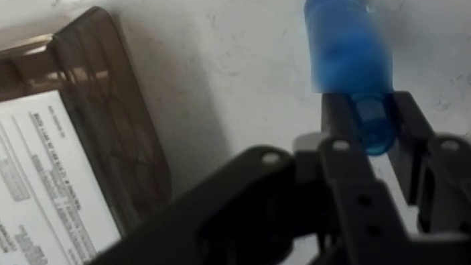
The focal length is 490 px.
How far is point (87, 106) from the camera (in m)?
0.22
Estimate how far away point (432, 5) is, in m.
0.27
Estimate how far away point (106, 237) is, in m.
0.23
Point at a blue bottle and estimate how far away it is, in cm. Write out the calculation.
Pixel: (351, 58)
Edge pixels: (312, 73), (390, 64)
Apparent span = √((390 - 312)² + (73 - 64)²) = 79 px
Physical span ≈ 2.9 cm
Distance = focal length · physical span / apparent span = 490 · 2.9 / 79 = 18.0 cm
